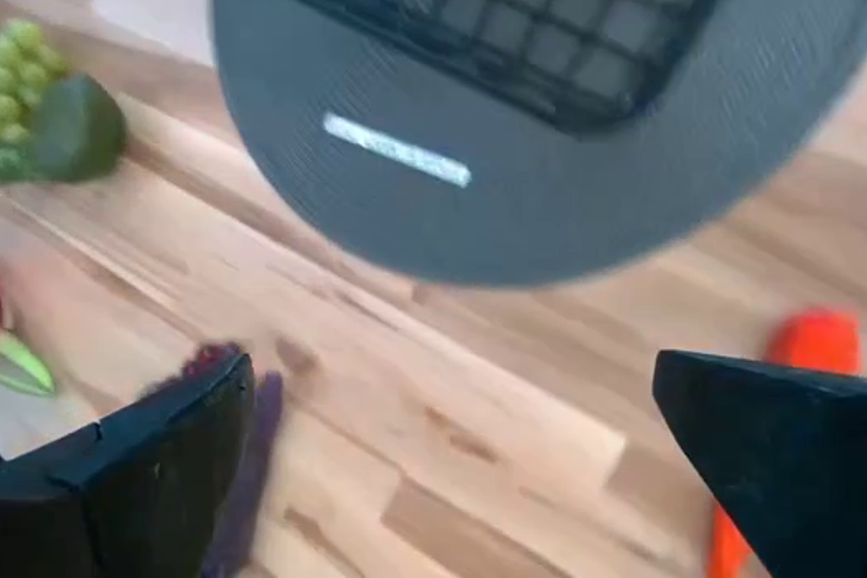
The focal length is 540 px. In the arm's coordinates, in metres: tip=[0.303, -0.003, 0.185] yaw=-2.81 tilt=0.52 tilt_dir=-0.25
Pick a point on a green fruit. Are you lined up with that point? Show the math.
Green fruit: pixel (76, 144)
Where the gripper would land: (586, 290)
Offset right in the picture ≈ -0.333 m
Offset up in the picture ≈ 0.092 m
Picture right, in the arm's axes = (cos(yaw), sin(yaw)) = (cos(-2.81), sin(-2.81)) = (-0.946, -0.326)
Picture up, in the arm's axes = (-sin(yaw), cos(yaw)) = (0.326, -0.946)
Move = offset right × picture right + offset up × picture up = -0.333 × (-0.946, -0.326) + 0.092 × (0.326, -0.946) = (0.345, 0.022) m
Goal = tip + move = (0.303, -0.003) + (0.345, 0.022) = (0.648, 0.019) m
Length of the move = √(0.345² + 0.022²) = 0.346 m
Lined up (within 0.02 m)? 0.346 ≥ 0.02, so no
